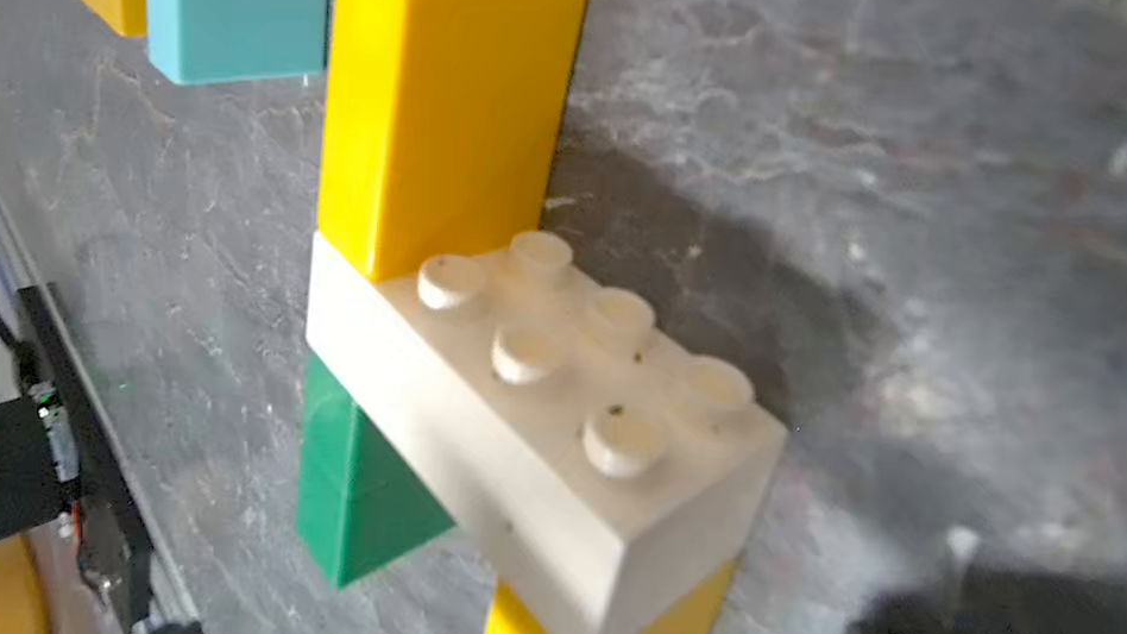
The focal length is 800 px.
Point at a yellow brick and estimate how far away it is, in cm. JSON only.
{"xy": [451, 42], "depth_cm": 10.3}
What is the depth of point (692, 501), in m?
0.09
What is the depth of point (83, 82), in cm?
32.1
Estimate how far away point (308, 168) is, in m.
0.19
